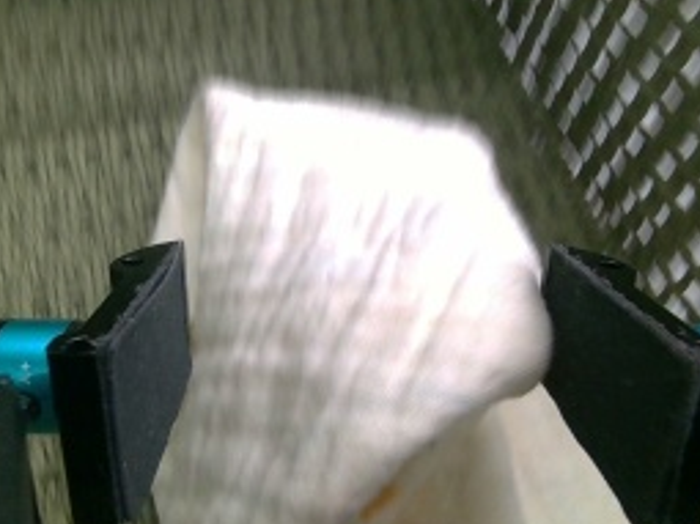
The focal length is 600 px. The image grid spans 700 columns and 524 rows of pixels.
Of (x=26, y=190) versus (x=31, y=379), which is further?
(x=26, y=190)

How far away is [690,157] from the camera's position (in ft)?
0.583

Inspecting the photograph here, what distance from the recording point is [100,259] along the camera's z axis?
17.6 centimetres

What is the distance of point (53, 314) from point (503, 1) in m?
0.196

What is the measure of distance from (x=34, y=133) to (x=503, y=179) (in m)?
0.160

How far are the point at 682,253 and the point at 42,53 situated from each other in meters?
0.227

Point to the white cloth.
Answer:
(355,338)

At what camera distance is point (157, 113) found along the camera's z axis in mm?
201

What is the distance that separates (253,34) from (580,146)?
0.125m

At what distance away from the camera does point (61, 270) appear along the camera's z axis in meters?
0.173

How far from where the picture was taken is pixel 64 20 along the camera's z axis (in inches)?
8.57

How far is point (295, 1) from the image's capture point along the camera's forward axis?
23.2cm

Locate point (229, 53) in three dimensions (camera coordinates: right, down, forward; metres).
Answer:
(-0.045, -0.077, 0.217)

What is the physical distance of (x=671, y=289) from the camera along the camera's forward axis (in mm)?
193

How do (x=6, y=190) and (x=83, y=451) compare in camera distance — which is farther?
(x=6, y=190)

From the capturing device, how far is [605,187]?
20.4 cm

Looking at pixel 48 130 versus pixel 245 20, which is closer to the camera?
pixel 48 130

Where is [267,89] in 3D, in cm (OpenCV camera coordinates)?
(-3.0, -6.2, 21.1)
